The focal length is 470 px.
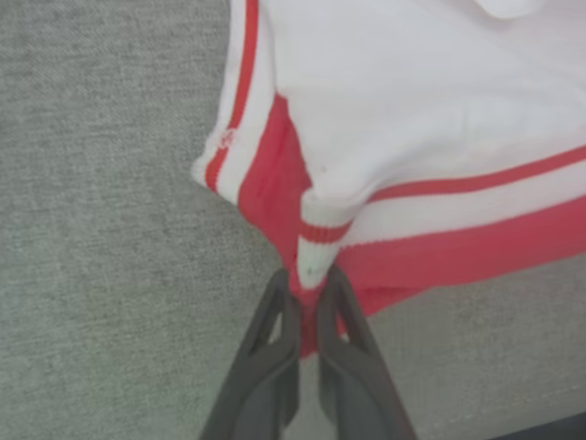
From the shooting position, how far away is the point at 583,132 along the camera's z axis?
13.6 cm

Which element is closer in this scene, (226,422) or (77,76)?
(226,422)

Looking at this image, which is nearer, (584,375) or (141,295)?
(141,295)

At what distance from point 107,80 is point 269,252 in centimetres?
6.6

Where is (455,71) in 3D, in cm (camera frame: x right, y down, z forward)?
(4.5, -4.1, 12.9)

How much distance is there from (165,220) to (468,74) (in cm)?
9.3

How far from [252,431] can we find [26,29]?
0.13m

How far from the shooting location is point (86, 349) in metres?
0.14

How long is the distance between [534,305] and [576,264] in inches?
0.78

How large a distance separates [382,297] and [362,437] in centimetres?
7.1

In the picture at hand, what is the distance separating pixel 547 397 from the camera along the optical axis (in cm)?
15.6

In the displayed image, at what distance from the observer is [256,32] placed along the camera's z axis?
0.433ft

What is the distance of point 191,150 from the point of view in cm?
13.9

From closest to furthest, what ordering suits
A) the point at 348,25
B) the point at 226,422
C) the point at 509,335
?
1. the point at 226,422
2. the point at 348,25
3. the point at 509,335

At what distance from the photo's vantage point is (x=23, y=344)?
133 millimetres

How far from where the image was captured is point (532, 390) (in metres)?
0.15

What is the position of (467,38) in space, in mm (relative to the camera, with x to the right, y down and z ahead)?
(48, -50, 130)

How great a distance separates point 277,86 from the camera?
0.13m

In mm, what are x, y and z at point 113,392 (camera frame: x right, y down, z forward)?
(-52, 50, 138)

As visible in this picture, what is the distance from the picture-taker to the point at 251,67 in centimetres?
13.2

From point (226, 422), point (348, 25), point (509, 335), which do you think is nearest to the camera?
point (226, 422)
